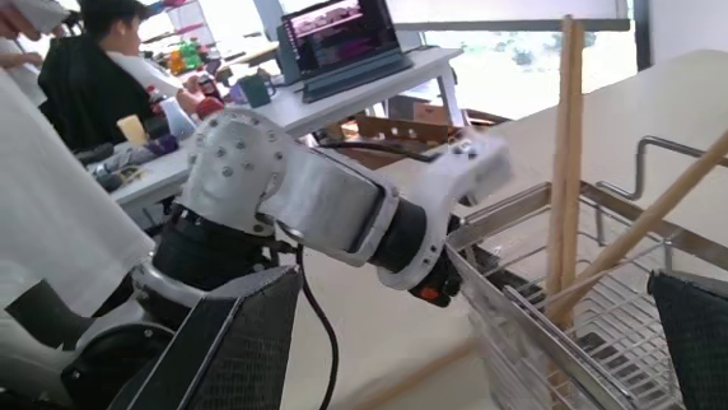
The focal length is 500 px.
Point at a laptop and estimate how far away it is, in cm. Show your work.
Position in the image: (344, 42)
Opposite edges: (296, 60), (392, 26)
Apparent size = sqrt((392 - 296)^2 + (60 - 26)^2) = 102 px
True size ≈ 27.1 cm
Depth = focal length * true size / apparent size = 500 * 27.1 / 102 = 132.8 cm
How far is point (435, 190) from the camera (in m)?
0.320
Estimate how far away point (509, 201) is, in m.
0.261
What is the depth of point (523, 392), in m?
0.284
